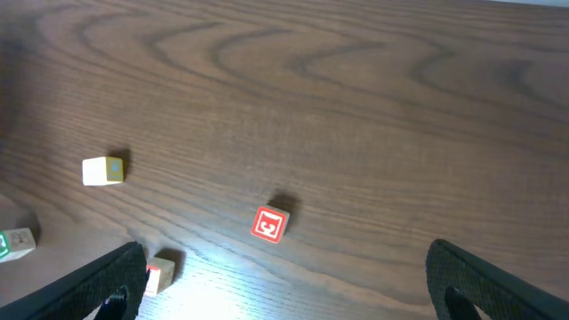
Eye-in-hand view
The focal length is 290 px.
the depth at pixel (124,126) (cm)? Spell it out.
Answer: Thirty-seven centimetres
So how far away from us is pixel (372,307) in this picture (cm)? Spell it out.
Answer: Thirty centimetres
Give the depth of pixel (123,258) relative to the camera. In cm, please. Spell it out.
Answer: Nine centimetres
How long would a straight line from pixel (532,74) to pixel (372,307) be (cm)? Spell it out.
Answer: Thirty centimetres
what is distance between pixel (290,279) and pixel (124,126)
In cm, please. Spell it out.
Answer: Twenty-eight centimetres
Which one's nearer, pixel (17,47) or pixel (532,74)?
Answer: Pixel (532,74)
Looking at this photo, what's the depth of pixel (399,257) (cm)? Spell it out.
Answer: Thirty centimetres
